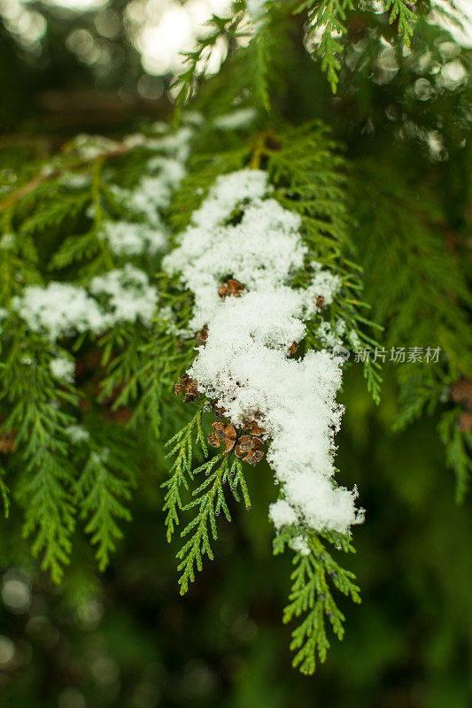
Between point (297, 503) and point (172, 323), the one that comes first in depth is point (297, 503).
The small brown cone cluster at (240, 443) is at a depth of 208 mm.
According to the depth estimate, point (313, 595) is 207 mm from the camera.
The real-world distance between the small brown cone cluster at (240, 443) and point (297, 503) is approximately 27 mm.
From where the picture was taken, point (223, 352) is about 216 mm away.
